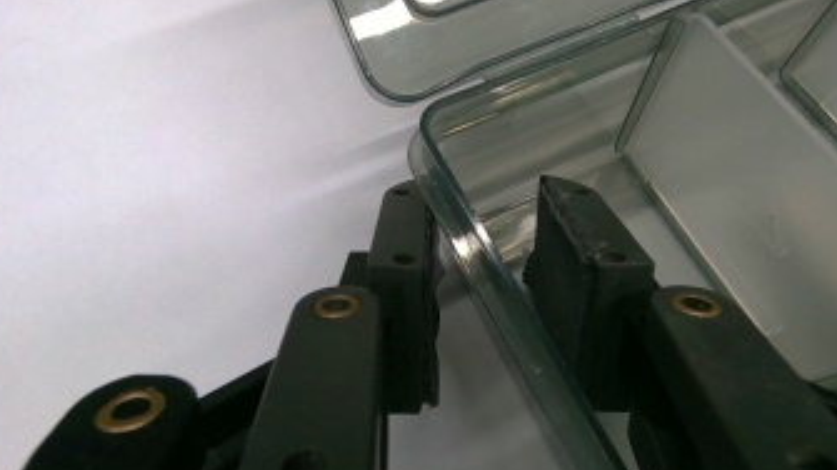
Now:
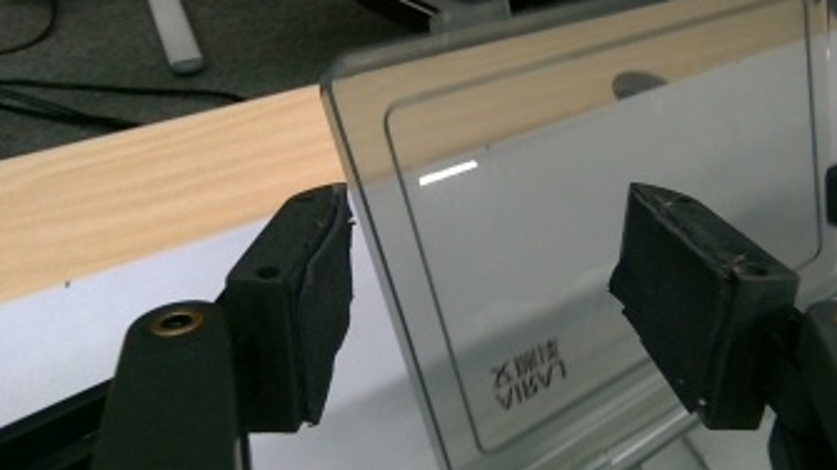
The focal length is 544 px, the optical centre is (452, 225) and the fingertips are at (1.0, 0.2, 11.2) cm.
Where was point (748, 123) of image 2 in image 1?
out of view
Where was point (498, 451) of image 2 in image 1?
[443, 11]
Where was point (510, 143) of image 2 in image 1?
out of view
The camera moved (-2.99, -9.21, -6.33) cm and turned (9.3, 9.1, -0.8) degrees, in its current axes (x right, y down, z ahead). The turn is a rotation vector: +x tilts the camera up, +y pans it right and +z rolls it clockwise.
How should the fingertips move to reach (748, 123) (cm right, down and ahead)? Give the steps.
In image 1: out of view, so can't triangulate
Depth by eye ≈ 19.8 cm
Right of the camera = (x - centre x) × depth / focal length = (748 - 452) × 19.8 / 544 = 10.8 cm
Down from the camera = (y - centre y) × depth / focal length = (123 - 225) × 19.8 / 544 = -3.7 cm
From the fingertips = (right, down, depth) - fingertips = (10.8, -3.7, 19.8) - (1.0, 0.2, 11.2) = (9.8, -3.9, 8.6) cm
Would the fingertips close on that exact spot? no
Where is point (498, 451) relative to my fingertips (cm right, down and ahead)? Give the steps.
In image 1: (443, 11)
Lens distortion: small
Without the rotation = (443, 11) rotated by (-9.3, -9.1, 0.8) degrees = (360, 105)
Disparity in y = 105 - 451 = -346 px
Pixels from centre = 105 - 225 = -120 px
Depth = (focal length × move down - pixels from centre × move ahead) / disparity = (544 × (-9.21) - (-120) × (-6.33)) / (-346) = (-5010.24 - 759.6) / (-346) = -5769.84 / (-346) = 16.7 cm
Right of the camera = (x - centre x) × depth / focal length = (498 - 452) × 16.7 / 544 = 1.4 cm
Down from the camera = (y - centre y) × depth / focal length = (451 - 225) × 16.7 / 544 = 6.9 cm
From the fingertips = (right, down, depth) - fingertips = (1.4, 6.9, 16.7) - (1.0, 0.2, 11.2) = (0.4, 6.7, 5.5) cm
Would the fingertips close on that exact spot? no
